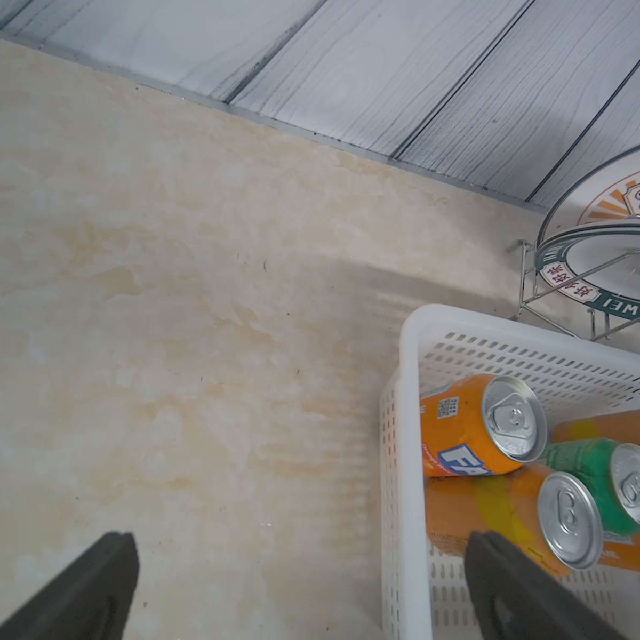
Hit the white basket near 585,378 sideways toward the farthest side edge of the frame. Which way is that, right or left? Return JSON.
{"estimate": "left"}
Which border of the frame, left or right, lies furthest from the white basket near 585,378? Return JSON.
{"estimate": "left"}
